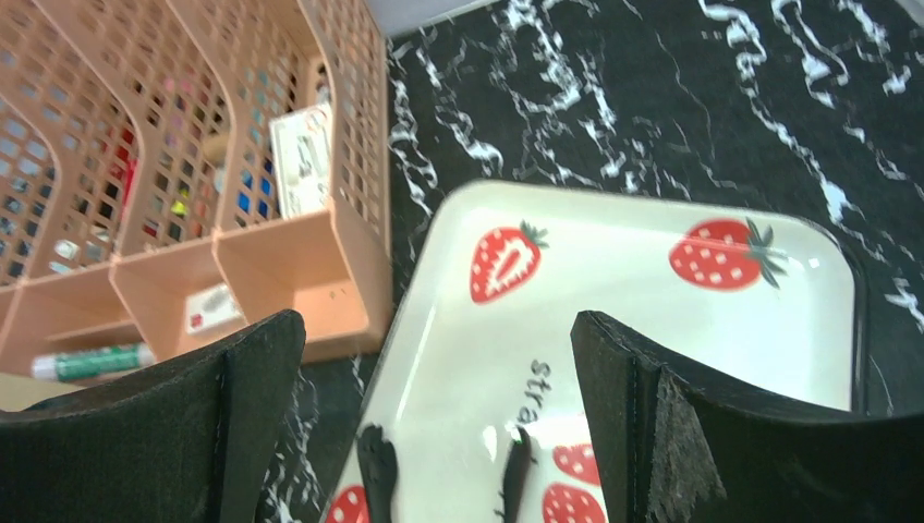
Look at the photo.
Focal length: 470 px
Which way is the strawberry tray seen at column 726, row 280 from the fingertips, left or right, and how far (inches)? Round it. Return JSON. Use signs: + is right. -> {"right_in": 7}
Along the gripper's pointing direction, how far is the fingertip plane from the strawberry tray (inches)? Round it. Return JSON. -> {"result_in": 4}
